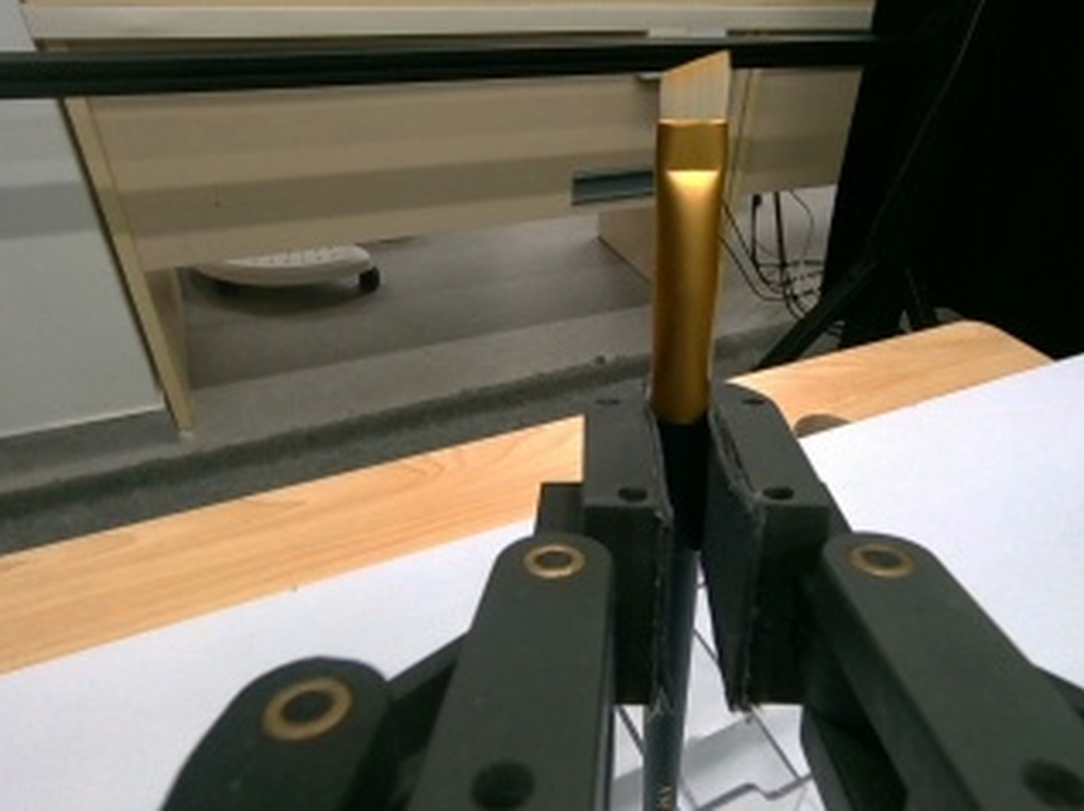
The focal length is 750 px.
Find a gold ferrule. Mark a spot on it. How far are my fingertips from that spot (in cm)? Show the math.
Where the fingertips would meet: pixel (662, 449), depth ≈ 11.4 cm
Gold ferrule: pixel (692, 165), depth ≈ 8.8 cm
Forward = object depth − fingertip depth = 8.8 − 11.4 = -2.6 cm
Right of the fingertips ≈ 0.2 cm
Down from the fingertips ≈ -3.5 cm
Straight-line distance = √(forward² + right² + down²) = √((-2.6)² + 0.2² + (-3.5)²) = 4.4 cm
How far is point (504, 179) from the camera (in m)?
1.393
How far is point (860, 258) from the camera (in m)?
1.520
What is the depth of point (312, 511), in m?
0.417
